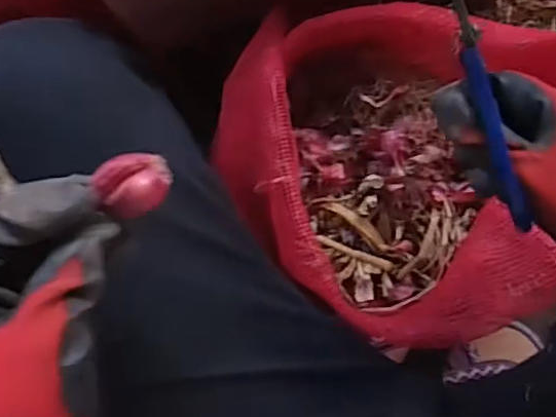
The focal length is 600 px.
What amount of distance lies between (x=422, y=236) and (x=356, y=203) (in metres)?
0.067

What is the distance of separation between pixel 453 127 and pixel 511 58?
8.18 inches

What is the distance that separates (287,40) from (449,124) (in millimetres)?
246

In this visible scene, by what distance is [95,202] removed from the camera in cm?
26.8

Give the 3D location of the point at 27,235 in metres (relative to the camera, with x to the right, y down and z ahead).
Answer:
(-0.105, 0.011, 0.262)

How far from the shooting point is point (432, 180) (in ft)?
1.730

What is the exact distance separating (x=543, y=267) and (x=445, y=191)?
4.37 inches

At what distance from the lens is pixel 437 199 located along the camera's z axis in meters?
0.525

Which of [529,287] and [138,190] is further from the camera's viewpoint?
[529,287]

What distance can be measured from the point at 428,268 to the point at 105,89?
0.315 m

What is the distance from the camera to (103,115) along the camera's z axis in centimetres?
37.1

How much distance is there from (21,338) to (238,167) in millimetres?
331

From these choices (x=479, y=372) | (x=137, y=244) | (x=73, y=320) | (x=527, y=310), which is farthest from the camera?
(x=479, y=372)

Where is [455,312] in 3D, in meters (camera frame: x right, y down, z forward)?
(0.137, 0.079, 0.456)

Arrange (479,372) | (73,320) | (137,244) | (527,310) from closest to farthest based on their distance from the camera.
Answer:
1. (73,320)
2. (137,244)
3. (527,310)
4. (479,372)

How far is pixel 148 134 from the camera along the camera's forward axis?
38.2 cm

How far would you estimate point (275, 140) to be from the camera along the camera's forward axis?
1.642 feet

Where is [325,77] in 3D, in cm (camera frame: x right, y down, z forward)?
(4.8, -13.2, 59.0)

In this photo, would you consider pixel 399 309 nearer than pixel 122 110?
No

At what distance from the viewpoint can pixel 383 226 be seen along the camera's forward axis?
0.533 m

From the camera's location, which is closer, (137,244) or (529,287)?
(137,244)

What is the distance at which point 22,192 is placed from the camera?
0.902 feet

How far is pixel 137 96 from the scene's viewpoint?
1.246 feet
